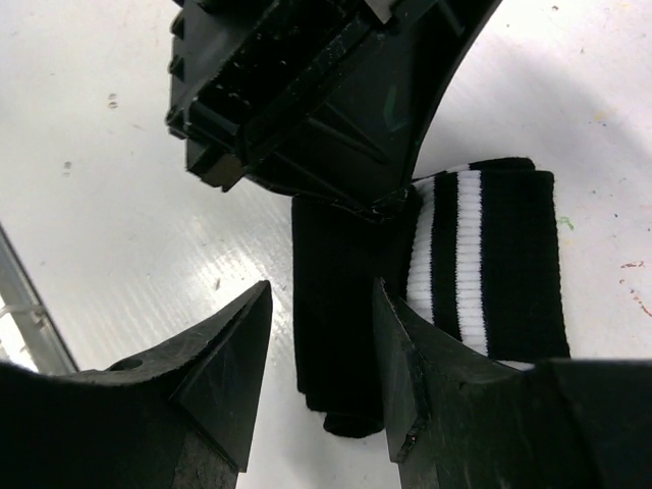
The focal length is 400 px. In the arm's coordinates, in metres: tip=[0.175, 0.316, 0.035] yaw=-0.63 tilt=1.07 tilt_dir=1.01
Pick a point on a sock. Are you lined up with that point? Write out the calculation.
Sock: at (483, 275)
Going straight down, the gripper lands at: (326, 294)
Gap right in the image ≈ 0.060 m
Gap up in the image ≈ 0.006 m
Image right, in the arm's axes = (cos(yaw), sin(yaw)) = (cos(-0.63), sin(-0.63)) = (0.808, -0.589)
Image up, in the arm's axes = (-sin(yaw), cos(yaw)) = (0.589, 0.808)
Move = gap right × image right + gap up × image up = 0.060 × (0.808, -0.589) + 0.006 × (0.589, 0.808) = (0.052, -0.030) m
Target = tip + move = (0.175, 0.316) + (0.052, -0.030) = (0.227, 0.286) m
Distance to move = √(0.052² + (-0.030)²) = 0.060 m
Lined up (within 0.02 m)? 0.060 ≥ 0.02, so no
